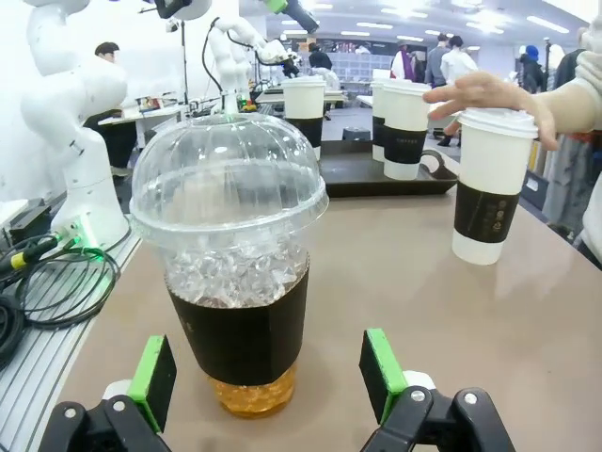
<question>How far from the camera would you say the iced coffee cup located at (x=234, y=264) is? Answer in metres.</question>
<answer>0.13m</answer>
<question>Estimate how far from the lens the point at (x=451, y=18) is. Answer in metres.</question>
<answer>4.89m</answer>
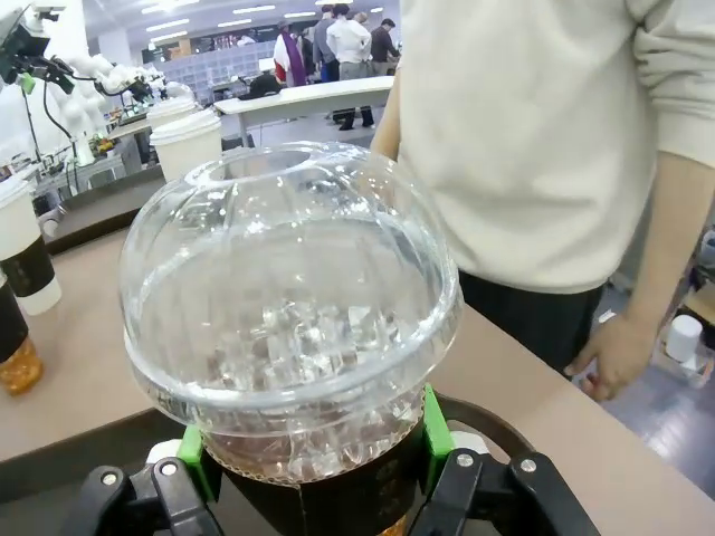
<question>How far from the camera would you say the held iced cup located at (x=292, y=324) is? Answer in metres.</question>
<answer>0.09m</answer>
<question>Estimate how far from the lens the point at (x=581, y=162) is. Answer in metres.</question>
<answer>0.35m</answer>
